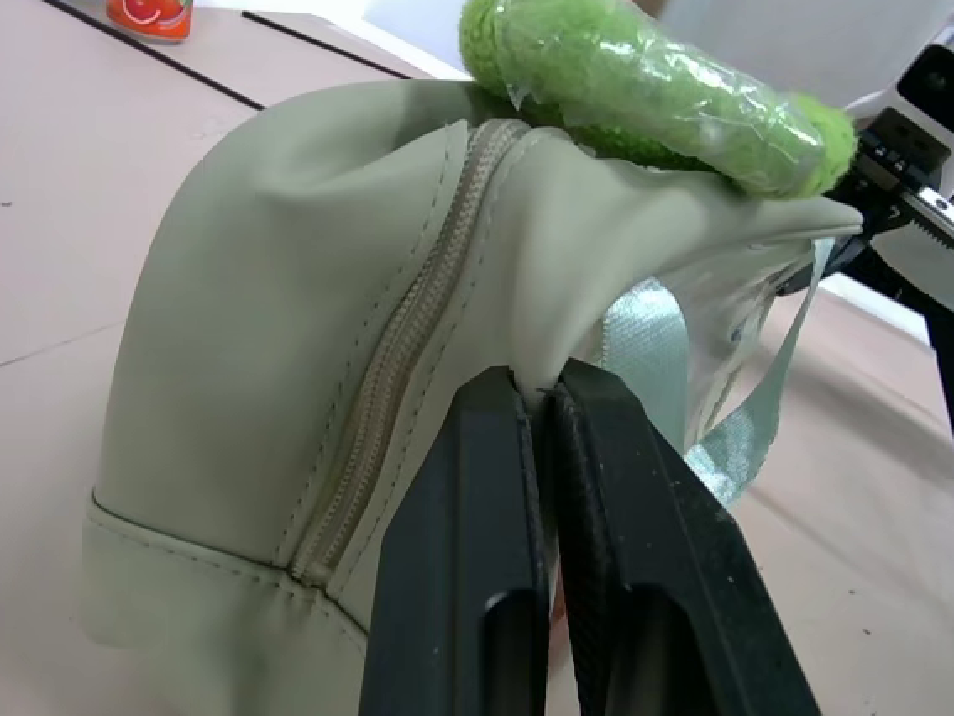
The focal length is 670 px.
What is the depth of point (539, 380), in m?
0.09
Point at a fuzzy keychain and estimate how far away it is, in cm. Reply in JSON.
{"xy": [556, 44], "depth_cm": 11.1}
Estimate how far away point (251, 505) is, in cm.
12.3
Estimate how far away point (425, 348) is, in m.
0.11
